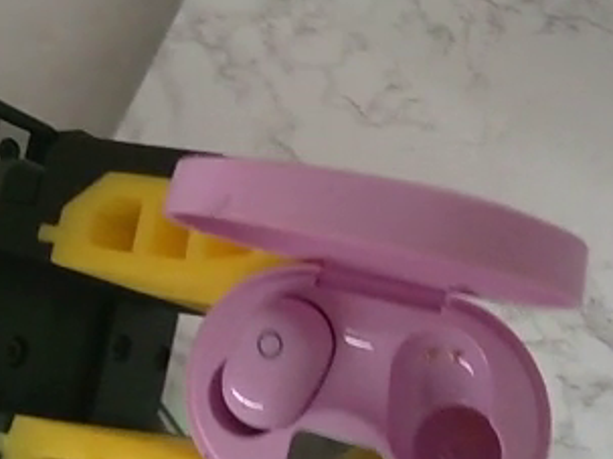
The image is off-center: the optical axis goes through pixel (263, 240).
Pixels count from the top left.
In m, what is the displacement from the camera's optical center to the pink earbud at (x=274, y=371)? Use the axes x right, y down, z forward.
(0.002, 0.020, 0.124)

